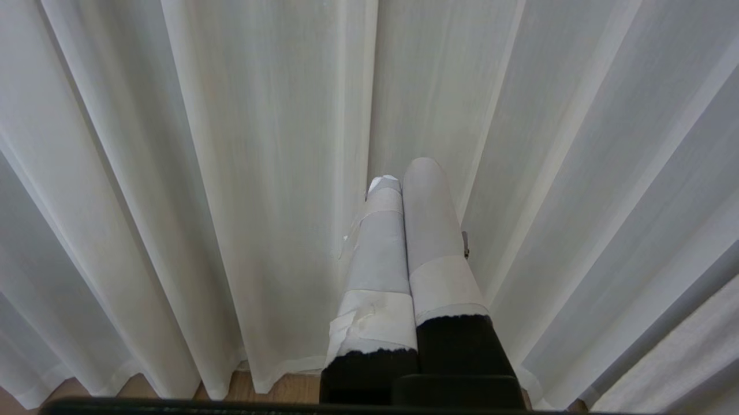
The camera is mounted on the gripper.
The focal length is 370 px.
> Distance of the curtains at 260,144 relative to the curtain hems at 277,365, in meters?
0.675 m.
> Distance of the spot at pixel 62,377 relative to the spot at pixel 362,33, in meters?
1.216 m.
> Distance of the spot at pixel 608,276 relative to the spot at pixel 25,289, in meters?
1.175 m.
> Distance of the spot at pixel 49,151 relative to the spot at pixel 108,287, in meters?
0.284 m.
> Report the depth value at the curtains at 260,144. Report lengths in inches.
22.4 in.
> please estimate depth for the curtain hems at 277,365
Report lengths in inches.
39.1 in.
